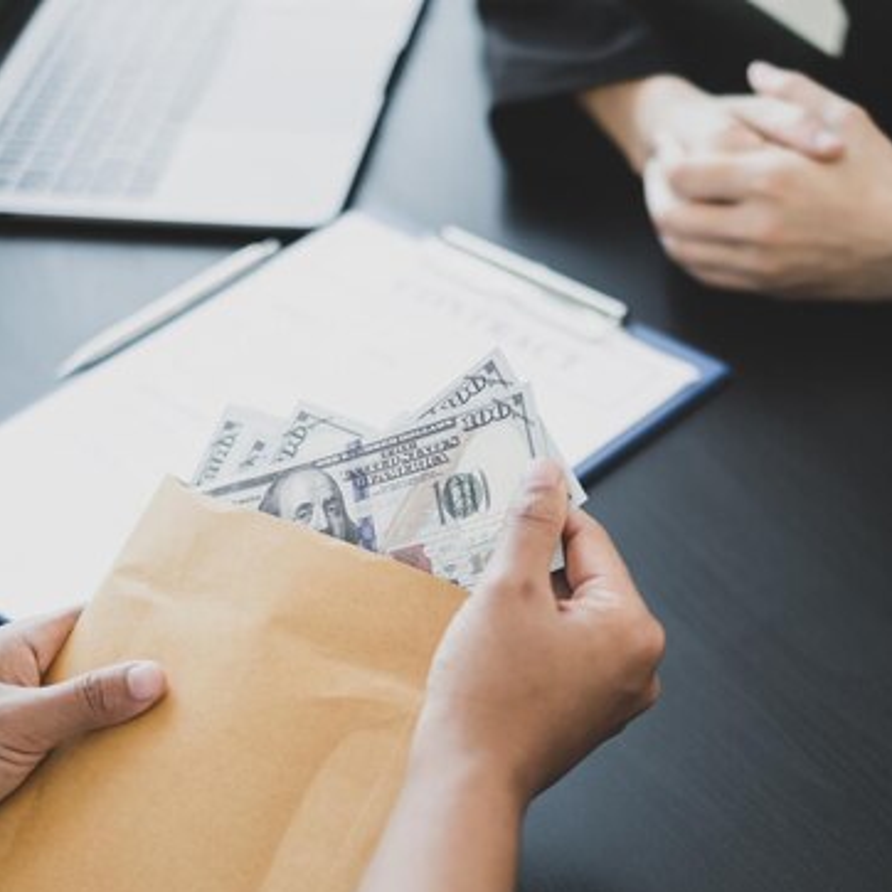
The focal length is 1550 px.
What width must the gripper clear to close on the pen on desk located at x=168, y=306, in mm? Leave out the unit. 10
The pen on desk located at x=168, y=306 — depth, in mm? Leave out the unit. 613
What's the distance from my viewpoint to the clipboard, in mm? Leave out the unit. 591
